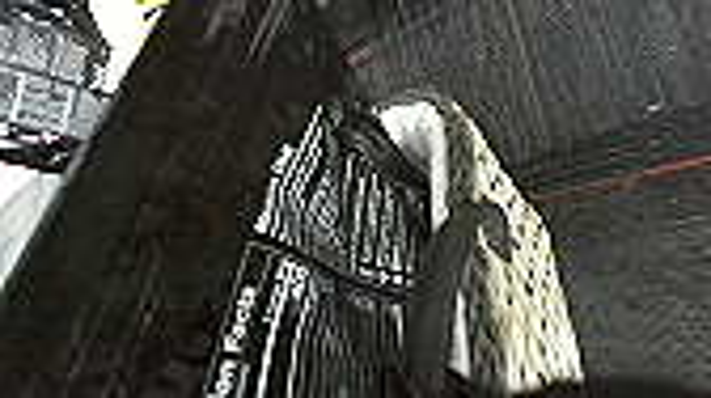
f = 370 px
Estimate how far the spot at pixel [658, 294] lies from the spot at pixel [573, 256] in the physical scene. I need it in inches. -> They're about 2.9 in apart.
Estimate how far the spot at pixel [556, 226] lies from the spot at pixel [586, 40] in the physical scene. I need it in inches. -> They're about 8.1 in apart.
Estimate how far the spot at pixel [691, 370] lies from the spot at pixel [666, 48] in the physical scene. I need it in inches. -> They're about 11.8 in apart.
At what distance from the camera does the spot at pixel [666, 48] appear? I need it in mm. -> Approximately 355 mm.
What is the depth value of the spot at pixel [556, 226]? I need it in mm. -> Around 397 mm.
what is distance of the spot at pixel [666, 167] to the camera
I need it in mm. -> Somewhere near 346 mm.
